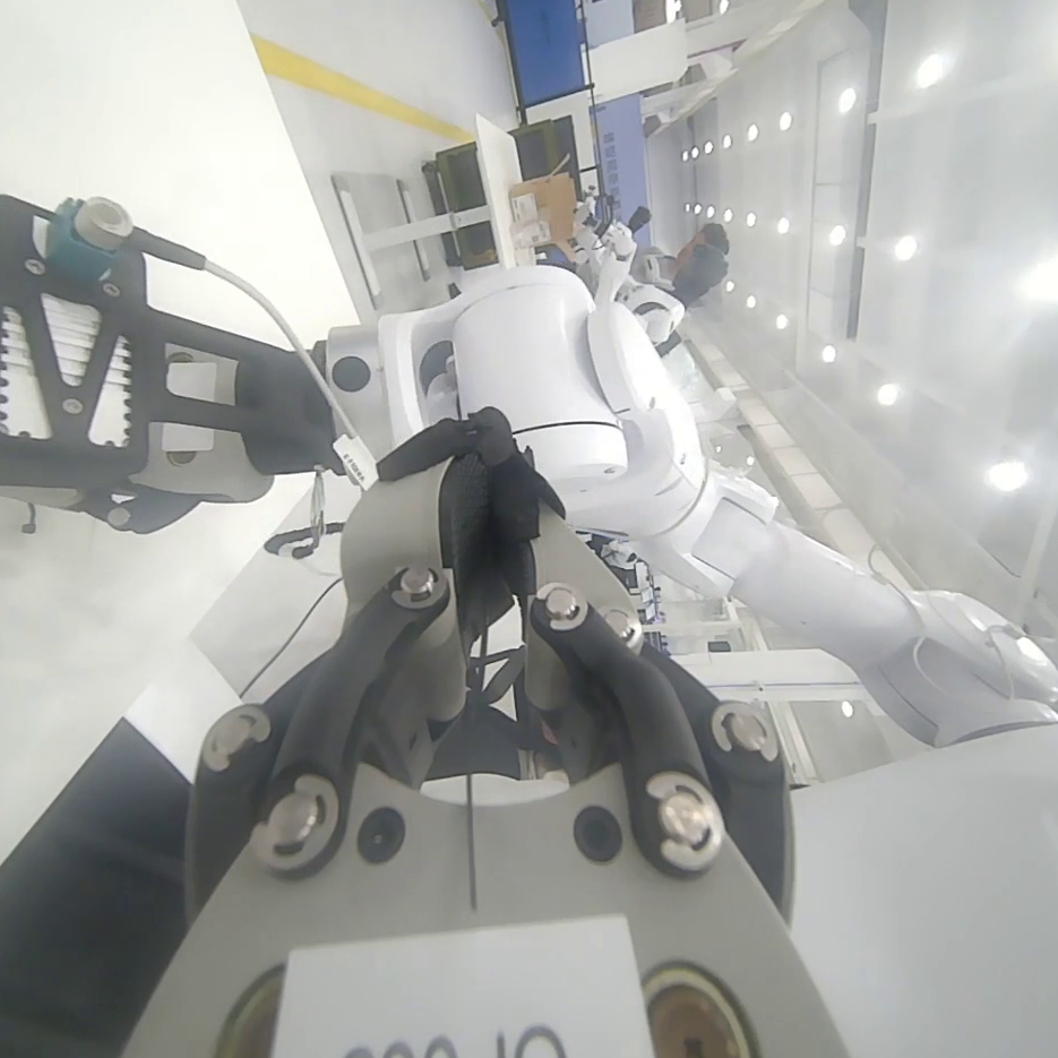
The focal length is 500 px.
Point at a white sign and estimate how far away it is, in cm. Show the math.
Pixel: (548, 999)
Edges: (283, 996), (642, 996)
Size in the image = 642 - 283 = 359 px
True size ≈ 3.3 cm
Depth = focal length × true size / size in the image = 500 × 3.3 / 359 = 4.6 cm
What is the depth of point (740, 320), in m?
6.658
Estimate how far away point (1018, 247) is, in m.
3.584
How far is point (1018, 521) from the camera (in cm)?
386.2
